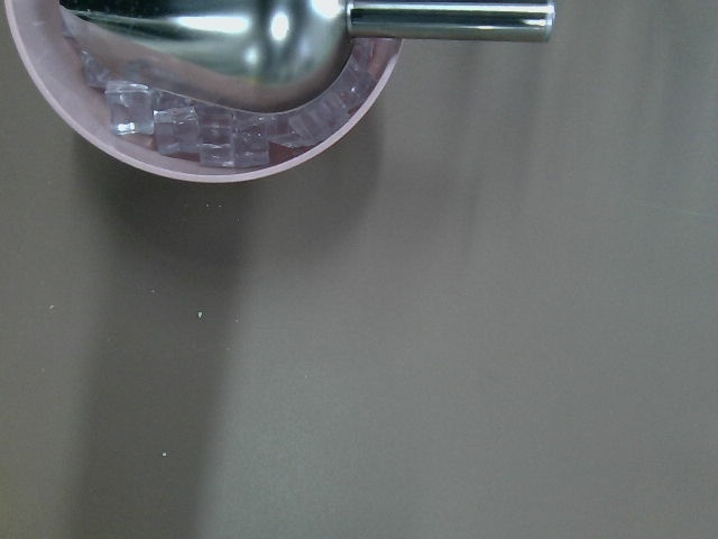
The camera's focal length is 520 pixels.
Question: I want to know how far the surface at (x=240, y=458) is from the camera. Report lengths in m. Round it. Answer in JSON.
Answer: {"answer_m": 0.36}

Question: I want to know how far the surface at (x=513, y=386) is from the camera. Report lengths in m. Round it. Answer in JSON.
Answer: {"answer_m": 0.37}

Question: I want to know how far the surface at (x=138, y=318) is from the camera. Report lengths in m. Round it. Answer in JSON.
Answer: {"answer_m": 0.35}

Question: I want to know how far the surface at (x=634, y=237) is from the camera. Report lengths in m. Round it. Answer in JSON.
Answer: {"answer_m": 0.37}

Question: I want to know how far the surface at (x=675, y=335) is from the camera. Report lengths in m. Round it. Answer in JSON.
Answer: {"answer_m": 0.37}

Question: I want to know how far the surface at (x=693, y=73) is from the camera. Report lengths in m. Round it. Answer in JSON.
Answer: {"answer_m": 0.37}

